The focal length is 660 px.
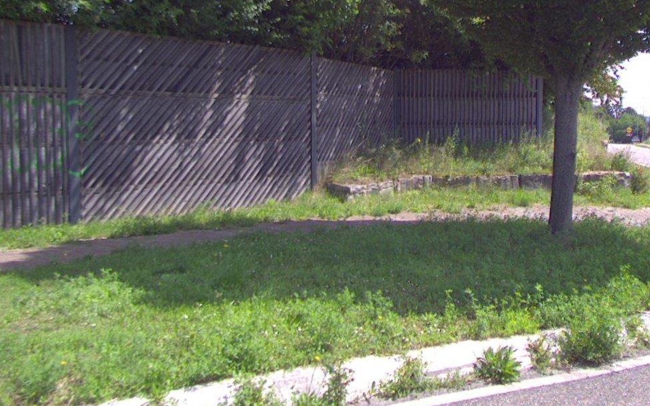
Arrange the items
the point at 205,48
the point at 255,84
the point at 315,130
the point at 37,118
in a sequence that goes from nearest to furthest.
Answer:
the point at 37,118 < the point at 205,48 < the point at 255,84 < the point at 315,130

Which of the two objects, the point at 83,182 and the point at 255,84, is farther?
the point at 255,84

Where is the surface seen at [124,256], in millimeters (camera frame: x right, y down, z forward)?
(-2145, 550, 7365)

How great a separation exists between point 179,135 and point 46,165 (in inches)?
88.8

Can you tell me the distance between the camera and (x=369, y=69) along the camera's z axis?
1563 centimetres

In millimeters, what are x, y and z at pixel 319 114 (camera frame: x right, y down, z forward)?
(-110, -1808, 13815)

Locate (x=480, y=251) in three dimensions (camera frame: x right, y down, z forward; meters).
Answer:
(1.73, 0.52, 7.25)

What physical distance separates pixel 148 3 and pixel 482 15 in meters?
5.43

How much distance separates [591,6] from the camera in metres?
7.26

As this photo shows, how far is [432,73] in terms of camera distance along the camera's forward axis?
1698 centimetres

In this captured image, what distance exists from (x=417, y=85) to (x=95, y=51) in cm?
895

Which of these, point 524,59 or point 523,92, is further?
point 523,92

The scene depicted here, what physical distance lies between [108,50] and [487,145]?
965 centimetres

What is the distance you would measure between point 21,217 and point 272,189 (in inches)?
183

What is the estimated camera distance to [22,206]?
9883 mm

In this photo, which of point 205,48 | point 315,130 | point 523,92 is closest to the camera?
point 205,48

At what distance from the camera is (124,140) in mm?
10828

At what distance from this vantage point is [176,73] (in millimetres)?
11383

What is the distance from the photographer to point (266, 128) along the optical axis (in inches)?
505

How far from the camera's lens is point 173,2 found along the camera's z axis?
11.1m

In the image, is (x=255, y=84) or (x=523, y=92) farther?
(x=523, y=92)

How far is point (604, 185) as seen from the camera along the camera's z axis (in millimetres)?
14877

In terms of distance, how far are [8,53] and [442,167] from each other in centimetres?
938
